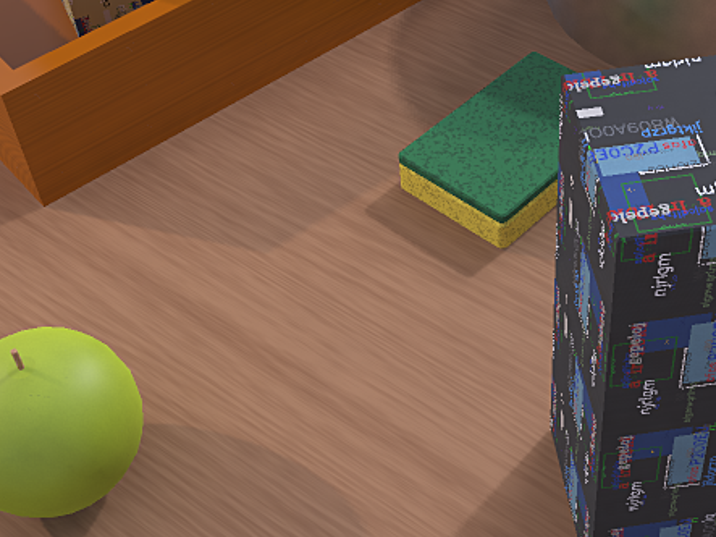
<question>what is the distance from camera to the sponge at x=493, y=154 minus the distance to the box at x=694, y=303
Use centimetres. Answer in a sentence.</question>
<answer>From the viewpoint, the sponge at x=493, y=154 is farther than the box at x=694, y=303 by approximately 25.2cm.</answer>
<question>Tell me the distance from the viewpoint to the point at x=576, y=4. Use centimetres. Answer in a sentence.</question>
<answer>The point at x=576, y=4 sits 69.4cm from the camera.</answer>
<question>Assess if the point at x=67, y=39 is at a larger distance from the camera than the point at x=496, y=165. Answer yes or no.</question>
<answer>yes</answer>
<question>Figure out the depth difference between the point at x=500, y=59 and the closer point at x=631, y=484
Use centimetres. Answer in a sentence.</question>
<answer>Subtracting the depth of the point at x=631, y=484 from that of the point at x=500, y=59 gives 27.1cm.</answer>
